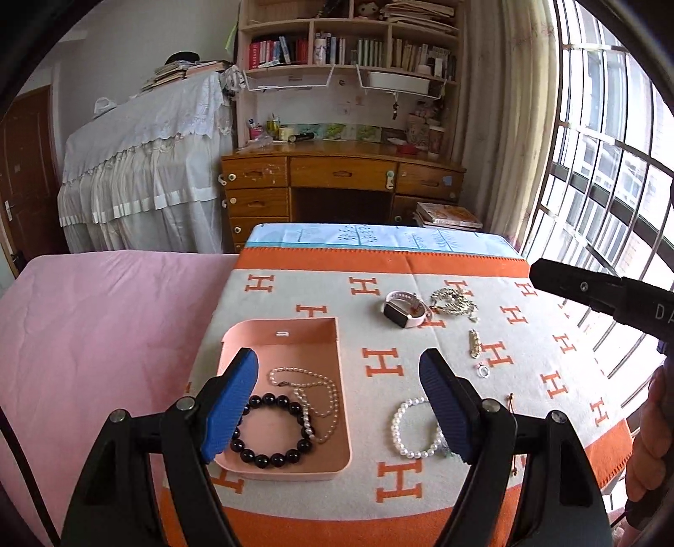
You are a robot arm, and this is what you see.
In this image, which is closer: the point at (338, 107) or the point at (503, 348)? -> The point at (503, 348), by the look of it.
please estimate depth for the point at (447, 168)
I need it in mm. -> I'd say 1043 millimetres.
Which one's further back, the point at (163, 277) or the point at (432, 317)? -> The point at (163, 277) is the farther one.
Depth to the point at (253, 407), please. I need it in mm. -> It's about 246 millimetres away.
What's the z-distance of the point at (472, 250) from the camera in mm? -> 534 millimetres from the camera.
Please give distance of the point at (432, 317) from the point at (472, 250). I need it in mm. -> About 268 millimetres, straight-line.
